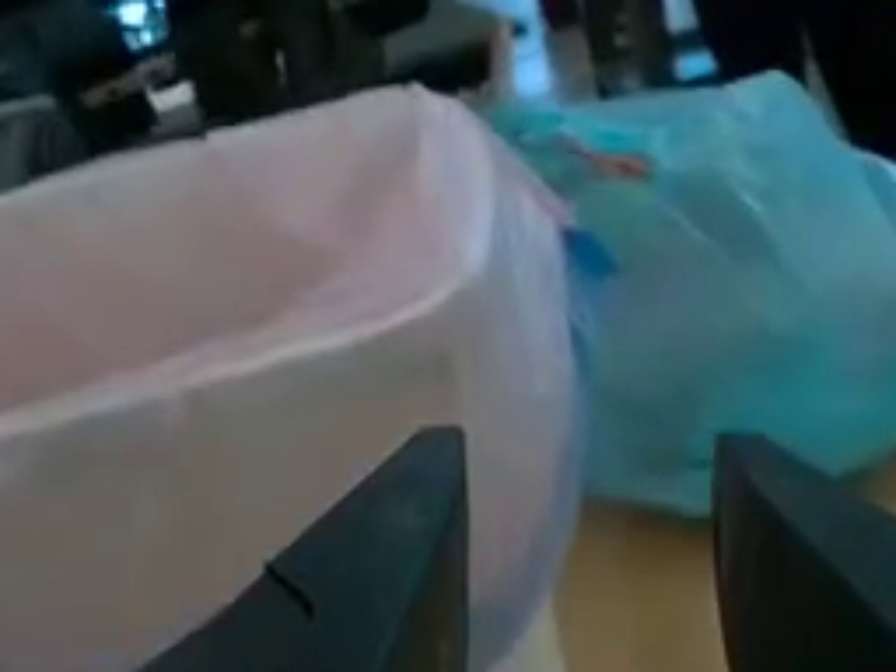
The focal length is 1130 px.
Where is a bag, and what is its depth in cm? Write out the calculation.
Pixel: (820, 309)
Endpoints: (750, 77), (848, 467)
Apparent size = √((848 − 750)² + (467 − 77)²) = 402 px
True size ≈ 22.5 cm
Distance from the camera = focal length × true size ÷ apparent size = 1130 × 22.5 ÷ 402 = 63.2 cm
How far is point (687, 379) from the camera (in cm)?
60.8
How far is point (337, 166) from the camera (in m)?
0.374
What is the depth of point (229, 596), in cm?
24.7
